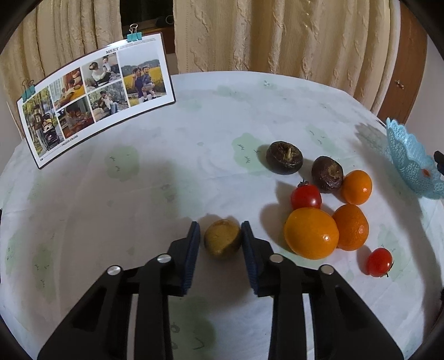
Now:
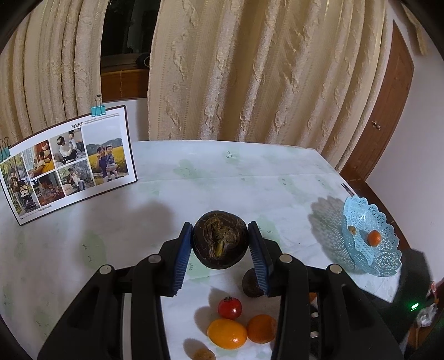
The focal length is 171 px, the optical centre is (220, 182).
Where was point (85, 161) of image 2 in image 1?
[120, 82]
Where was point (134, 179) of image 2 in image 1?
[172, 99]
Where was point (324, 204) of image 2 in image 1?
[366, 128]
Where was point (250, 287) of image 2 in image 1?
[323, 174]
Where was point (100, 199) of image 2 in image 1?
[134, 119]
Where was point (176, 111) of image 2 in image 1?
[204, 61]
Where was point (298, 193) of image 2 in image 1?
[339, 115]
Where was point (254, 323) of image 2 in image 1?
[342, 212]
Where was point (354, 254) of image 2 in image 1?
[407, 166]
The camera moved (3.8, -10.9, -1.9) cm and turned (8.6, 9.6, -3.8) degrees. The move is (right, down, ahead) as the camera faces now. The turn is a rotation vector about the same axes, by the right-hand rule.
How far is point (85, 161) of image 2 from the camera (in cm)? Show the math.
In image 1: (120, 82)
Lens distortion: too large to triangulate
Estimated depth: about 22.1 cm
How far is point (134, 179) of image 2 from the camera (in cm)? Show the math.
In image 1: (172, 99)
Lens distortion: too large to triangulate
Estimated depth: about 29.5 cm
